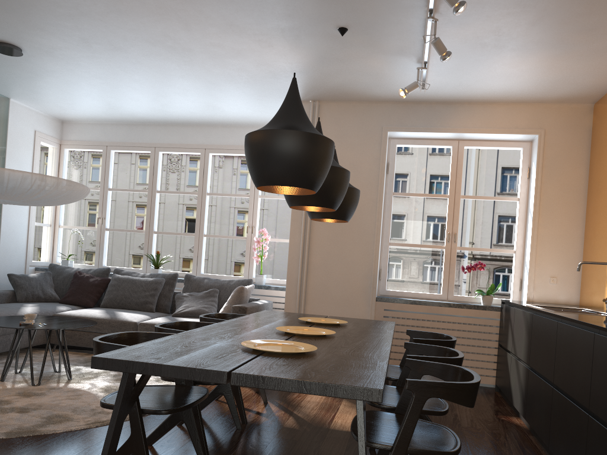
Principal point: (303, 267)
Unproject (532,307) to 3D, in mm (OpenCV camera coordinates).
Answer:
(1717, 302, 3928)

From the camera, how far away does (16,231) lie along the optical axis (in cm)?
639

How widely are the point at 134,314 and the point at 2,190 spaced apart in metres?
1.90

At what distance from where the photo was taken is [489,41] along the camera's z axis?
149 inches

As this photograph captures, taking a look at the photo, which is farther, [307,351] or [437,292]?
[437,292]

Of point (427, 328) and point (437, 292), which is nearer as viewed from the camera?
point (427, 328)

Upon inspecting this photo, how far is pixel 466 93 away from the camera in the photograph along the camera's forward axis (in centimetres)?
490

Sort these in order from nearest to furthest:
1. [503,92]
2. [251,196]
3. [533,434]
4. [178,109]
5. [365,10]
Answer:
[365,10]
[533,434]
[503,92]
[178,109]
[251,196]

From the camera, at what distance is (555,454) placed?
3.04 meters

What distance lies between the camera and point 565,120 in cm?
499

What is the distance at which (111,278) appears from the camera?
21.5 ft

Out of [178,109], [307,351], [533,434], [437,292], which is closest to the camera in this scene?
[307,351]

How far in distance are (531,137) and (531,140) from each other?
12 centimetres

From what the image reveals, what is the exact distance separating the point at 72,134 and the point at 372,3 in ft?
16.8

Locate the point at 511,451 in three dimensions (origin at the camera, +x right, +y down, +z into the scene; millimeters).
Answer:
(1311, 1164, 3299)

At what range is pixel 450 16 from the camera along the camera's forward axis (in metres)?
3.46

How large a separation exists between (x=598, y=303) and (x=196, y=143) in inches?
192

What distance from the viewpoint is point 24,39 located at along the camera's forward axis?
4.37 metres

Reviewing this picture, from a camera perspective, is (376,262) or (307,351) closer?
(307,351)

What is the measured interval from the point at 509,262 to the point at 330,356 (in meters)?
51.2

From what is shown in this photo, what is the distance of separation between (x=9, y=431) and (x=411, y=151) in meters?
56.0

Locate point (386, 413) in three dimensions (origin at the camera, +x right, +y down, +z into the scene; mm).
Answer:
(393, 693, 2473)

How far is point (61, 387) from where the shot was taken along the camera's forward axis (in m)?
4.02
